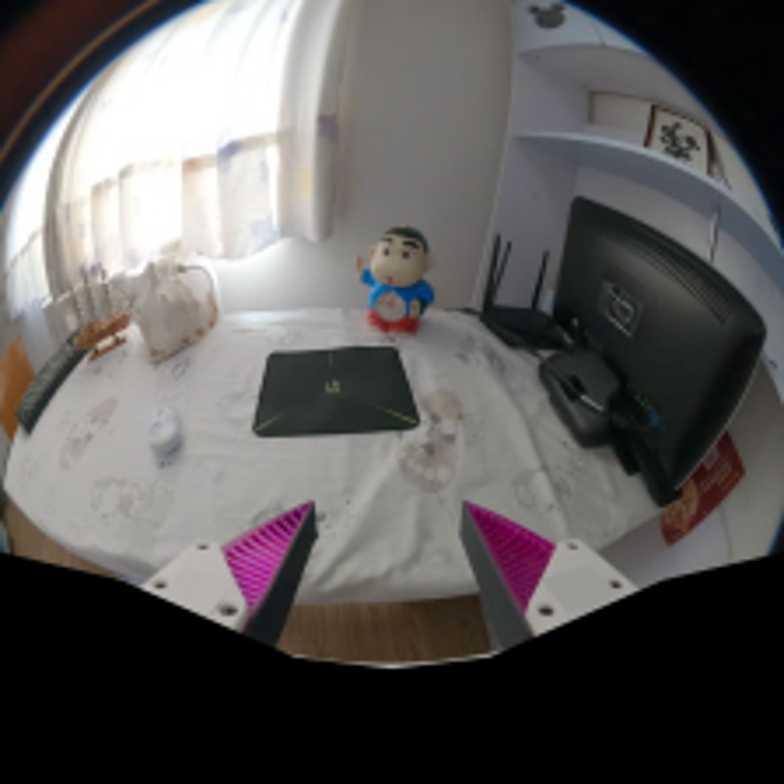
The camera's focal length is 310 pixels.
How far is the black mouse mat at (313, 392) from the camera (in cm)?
52.1
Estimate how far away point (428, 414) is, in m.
0.48
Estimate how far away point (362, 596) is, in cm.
27.9
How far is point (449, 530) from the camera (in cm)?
34.2
